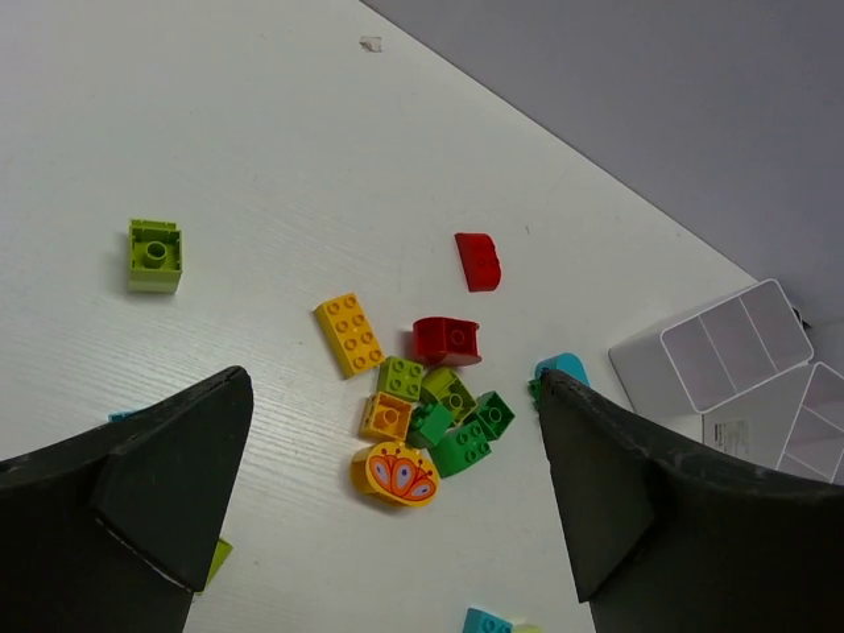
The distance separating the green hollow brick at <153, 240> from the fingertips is 27.2 cm.
